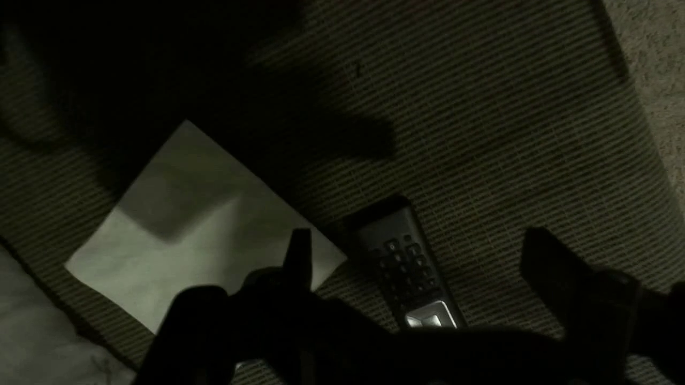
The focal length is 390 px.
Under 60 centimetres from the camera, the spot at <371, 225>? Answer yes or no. Yes
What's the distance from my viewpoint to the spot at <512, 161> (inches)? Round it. 12 inches
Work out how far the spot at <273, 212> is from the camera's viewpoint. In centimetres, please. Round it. 31 centimetres
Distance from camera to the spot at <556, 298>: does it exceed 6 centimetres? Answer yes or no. Yes
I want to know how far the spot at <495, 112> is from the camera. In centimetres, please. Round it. 29 centimetres
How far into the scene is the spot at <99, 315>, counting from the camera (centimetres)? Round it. 32 centimetres
